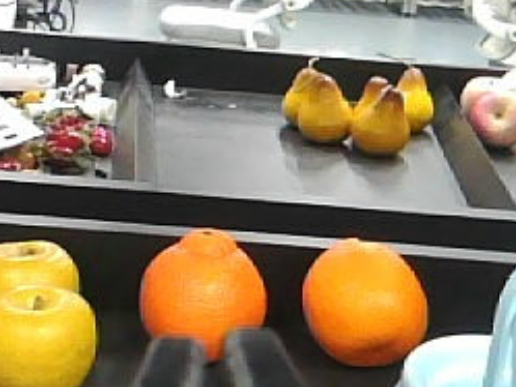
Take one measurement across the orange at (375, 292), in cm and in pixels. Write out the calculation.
Actual span ≈ 8.7 cm
Endpoints: (322, 346), (405, 263)
Apparent span = √((405 - 322)² + (346 - 263)²) = 117 px
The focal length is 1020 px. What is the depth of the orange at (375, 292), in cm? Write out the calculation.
Depth = focal length · actual span / apparent span = 1020 · 8.7 / 117 = 75.8 cm
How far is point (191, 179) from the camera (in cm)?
116.3
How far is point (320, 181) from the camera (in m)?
1.19
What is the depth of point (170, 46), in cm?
156.2
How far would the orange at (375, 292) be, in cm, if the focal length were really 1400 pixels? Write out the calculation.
Depth = focal length · actual span / apparent span = 1400 · 8.7 / 117 = 104.1 cm
